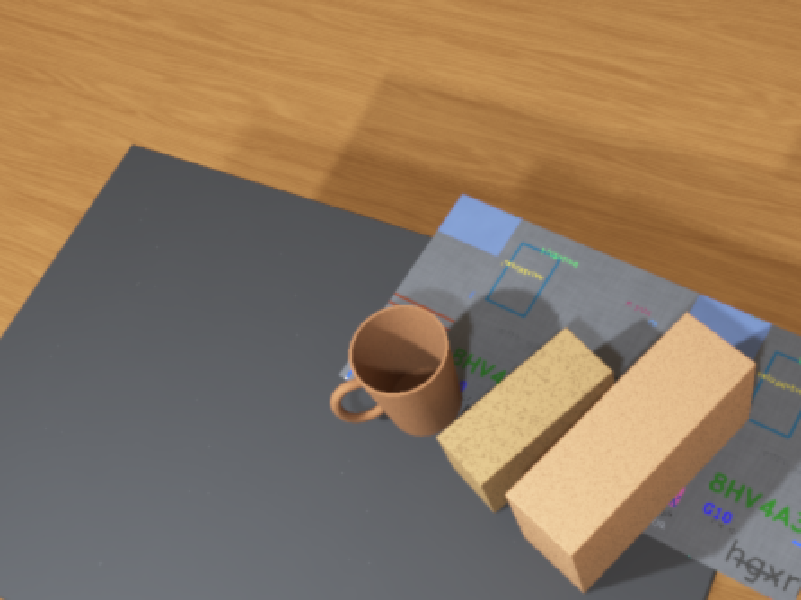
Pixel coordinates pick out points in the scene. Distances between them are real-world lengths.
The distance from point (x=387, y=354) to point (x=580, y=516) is 284 millimeters.
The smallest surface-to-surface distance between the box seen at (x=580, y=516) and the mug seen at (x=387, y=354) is 128 millimeters.
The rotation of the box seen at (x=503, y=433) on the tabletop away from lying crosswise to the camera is 38 degrees.
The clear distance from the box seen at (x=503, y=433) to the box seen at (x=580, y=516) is 26 millimeters.
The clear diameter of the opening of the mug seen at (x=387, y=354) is 89 millimeters.
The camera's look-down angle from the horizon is 58 degrees.
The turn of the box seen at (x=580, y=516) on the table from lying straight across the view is 42 degrees.
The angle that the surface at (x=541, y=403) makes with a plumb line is 90 degrees.
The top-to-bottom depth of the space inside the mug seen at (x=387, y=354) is 117 millimeters.
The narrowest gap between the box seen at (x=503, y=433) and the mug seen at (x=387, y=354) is 31 millimeters.
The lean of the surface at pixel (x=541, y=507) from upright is 90 degrees.
